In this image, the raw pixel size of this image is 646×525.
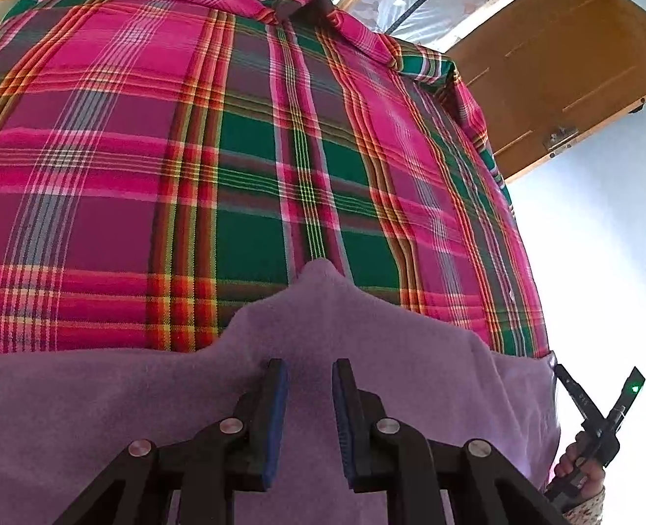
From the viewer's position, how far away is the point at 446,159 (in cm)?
34.7

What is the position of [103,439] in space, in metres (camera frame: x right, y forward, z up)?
(-0.077, 0.071, -0.061)

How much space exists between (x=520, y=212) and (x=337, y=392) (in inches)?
61.39

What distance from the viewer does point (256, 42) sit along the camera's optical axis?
226 millimetres

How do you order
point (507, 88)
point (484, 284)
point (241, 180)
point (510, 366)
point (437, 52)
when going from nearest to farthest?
point (241, 180) → point (510, 366) → point (484, 284) → point (437, 52) → point (507, 88)

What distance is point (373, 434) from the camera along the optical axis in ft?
0.241

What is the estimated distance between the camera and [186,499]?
4.4 centimetres

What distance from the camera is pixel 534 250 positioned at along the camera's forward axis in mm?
1204

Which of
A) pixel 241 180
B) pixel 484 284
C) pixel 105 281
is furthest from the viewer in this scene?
pixel 484 284

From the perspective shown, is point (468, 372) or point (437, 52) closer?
point (468, 372)

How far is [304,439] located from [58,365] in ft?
0.344

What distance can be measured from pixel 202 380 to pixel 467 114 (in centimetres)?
55.9

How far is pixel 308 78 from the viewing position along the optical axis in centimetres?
24.0

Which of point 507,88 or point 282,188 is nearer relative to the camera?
point 282,188

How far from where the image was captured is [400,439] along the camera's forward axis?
0.069 m

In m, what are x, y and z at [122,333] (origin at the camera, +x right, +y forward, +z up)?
(-0.078, 0.095, -0.026)

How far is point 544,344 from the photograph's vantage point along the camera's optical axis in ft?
1.157

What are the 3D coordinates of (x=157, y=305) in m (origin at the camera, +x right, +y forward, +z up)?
(-0.067, 0.108, -0.016)

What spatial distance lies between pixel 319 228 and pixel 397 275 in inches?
2.41

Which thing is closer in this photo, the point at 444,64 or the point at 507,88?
the point at 444,64

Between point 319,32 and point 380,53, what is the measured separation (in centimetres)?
9.5

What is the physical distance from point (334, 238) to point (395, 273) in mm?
49

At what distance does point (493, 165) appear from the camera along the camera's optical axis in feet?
1.546
